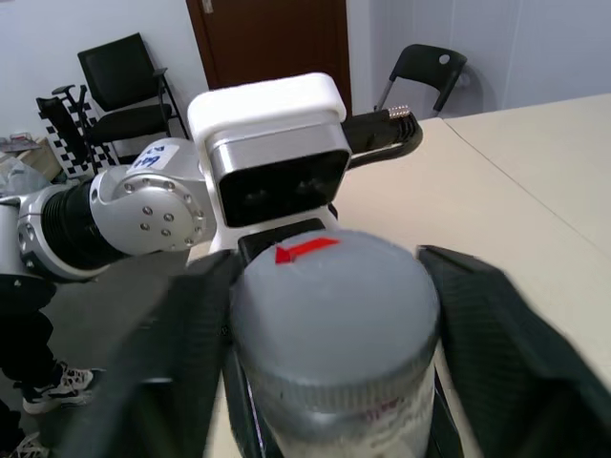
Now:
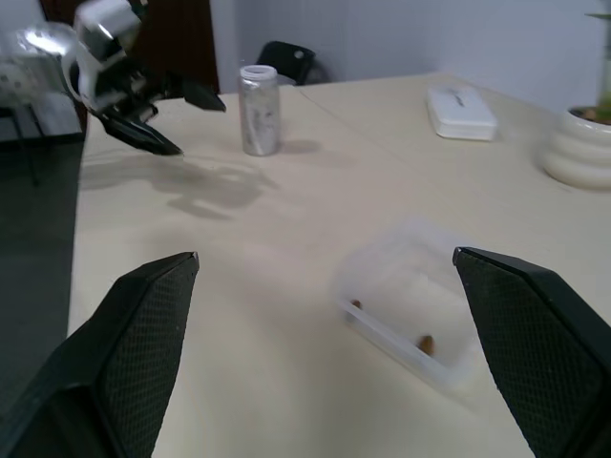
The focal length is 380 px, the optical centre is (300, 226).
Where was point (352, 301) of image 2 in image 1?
out of view
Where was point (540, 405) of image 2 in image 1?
on the gripper
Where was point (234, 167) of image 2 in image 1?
hidden
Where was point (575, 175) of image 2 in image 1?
out of view
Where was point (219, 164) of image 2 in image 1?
hidden
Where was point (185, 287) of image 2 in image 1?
on the gripper
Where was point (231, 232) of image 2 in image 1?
hidden
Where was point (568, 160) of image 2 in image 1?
out of view
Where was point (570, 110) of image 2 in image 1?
out of view
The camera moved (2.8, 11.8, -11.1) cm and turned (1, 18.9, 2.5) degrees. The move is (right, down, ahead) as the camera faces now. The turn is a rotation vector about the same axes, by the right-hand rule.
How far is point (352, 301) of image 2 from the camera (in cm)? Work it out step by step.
Same point in image 1: out of view, so can't triangulate
Depth by eye ≈ 28.0 cm
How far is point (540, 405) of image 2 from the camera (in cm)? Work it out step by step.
Same point in image 1: it moves with the camera, so can't triangulate
Depth by eye ≈ 6.7 cm
